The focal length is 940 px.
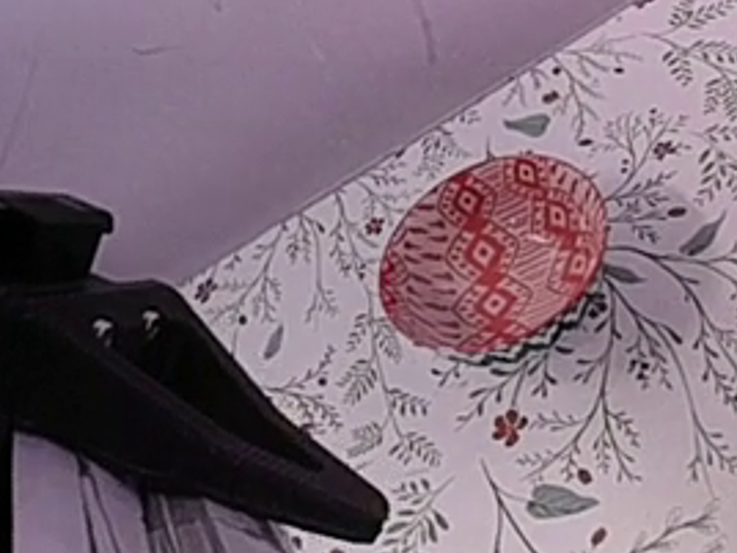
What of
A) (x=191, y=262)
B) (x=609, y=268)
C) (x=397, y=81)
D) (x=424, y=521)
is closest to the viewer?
(x=424, y=521)

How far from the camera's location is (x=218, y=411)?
194 millimetres

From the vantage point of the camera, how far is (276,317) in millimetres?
570

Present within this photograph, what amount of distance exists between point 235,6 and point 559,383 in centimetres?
32.3

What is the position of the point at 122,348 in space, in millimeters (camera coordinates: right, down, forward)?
(-48, 15, 181)

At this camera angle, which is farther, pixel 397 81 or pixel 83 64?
pixel 397 81

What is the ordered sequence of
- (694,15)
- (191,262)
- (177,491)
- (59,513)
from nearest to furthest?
(59,513)
(177,491)
(694,15)
(191,262)

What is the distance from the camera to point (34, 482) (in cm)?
14.6

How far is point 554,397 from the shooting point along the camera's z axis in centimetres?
44.7

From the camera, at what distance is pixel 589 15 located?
674 millimetres

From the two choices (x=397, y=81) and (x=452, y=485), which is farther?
(x=397, y=81)

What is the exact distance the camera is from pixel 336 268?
22.55 inches

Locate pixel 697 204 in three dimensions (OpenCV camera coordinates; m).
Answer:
(0.173, -0.034, 0.474)

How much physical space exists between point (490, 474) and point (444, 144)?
24.2 centimetres

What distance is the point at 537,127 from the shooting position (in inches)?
22.36

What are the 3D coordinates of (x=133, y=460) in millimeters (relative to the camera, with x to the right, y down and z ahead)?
(-40, 33, 159)

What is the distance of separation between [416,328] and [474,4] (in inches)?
11.38

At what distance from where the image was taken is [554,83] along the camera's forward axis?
58.6 centimetres

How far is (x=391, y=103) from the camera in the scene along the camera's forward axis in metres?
0.671

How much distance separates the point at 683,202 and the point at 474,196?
112 millimetres

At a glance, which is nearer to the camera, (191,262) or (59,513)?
(59,513)

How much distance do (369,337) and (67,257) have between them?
0.343 meters

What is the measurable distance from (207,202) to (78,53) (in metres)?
0.151
